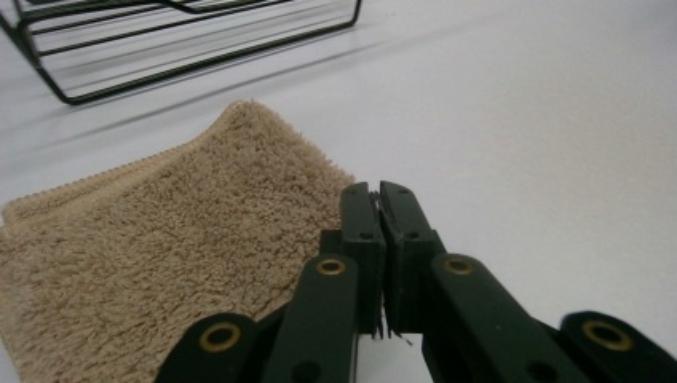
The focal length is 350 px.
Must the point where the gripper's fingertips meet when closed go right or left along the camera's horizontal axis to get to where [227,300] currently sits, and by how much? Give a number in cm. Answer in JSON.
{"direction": "left", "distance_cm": 5.2}

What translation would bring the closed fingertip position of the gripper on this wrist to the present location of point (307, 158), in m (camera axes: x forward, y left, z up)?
(0.060, 0.026, 0.023)

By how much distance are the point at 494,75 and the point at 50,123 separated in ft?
0.923

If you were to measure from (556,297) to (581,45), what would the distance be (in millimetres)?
239

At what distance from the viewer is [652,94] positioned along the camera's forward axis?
0.265m

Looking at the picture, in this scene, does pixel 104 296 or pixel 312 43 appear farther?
pixel 312 43

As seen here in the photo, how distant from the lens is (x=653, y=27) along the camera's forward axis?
323 mm

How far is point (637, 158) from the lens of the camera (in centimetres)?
22.4

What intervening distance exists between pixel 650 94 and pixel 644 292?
179 millimetres

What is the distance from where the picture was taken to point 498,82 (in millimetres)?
250

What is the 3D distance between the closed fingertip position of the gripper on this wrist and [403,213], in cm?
2.3

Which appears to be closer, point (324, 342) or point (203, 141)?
point (324, 342)

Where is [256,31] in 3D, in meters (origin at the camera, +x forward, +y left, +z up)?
(0.246, 0.058, 0.114)

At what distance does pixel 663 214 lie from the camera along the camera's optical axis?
201mm

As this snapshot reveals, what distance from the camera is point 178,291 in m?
0.130

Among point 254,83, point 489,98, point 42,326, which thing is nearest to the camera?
point 42,326

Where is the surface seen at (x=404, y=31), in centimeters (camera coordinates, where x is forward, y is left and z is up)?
(26.9, -5.3, 12.5)

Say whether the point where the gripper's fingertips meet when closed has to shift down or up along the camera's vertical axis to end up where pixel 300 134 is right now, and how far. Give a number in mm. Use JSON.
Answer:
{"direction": "up", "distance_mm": 39}

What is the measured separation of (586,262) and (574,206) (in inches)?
1.35

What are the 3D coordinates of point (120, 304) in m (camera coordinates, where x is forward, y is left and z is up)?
(0.122, 0.077, -0.040)

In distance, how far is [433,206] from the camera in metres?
0.185

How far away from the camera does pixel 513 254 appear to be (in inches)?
6.88

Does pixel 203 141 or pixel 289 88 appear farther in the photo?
pixel 289 88

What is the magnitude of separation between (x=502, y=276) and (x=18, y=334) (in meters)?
0.190

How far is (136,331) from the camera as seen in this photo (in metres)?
0.115

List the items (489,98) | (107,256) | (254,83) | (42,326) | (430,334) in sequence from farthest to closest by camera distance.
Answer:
(489,98)
(254,83)
(107,256)
(42,326)
(430,334)

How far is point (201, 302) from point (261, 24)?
0.204 meters
